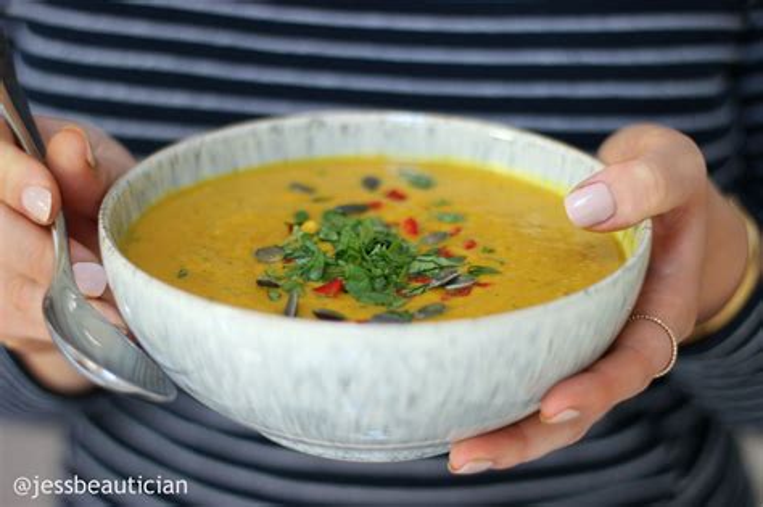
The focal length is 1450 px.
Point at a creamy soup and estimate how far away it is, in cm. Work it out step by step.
Location: (372, 240)
Opposite edges: (126, 235), (618, 245)
Span in the image = √((618 − 126)² + (245 − 235)²) = 492 px
Physical span ≈ 16.1 cm
Distance from the camera = focal length × physical span / span in the image = 1450 × 16.1 / 492 = 47.4 cm
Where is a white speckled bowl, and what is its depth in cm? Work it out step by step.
Location: (361, 359)
Opposite edges: (110, 277), (617, 330)
Span in the image = √((617 − 110)² + (330 − 277)²) = 510 px
Physical span ≈ 13.9 cm
Distance from the camera = focal length × physical span / span in the image = 1450 × 13.9 / 510 = 39.5 cm
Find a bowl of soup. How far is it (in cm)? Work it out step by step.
Location: (366, 276)
Opposite edges: (105, 261), (636, 290)
Span in the image = √((636 − 105)² + (290 − 261)²) = 532 px
Physical span ≈ 16.3 cm
Distance from the camera = focal length × physical span / span in the image = 1450 × 16.3 / 532 = 44.4 cm
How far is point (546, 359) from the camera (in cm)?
39.5
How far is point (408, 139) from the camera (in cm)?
54.2
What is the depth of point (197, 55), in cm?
59.1
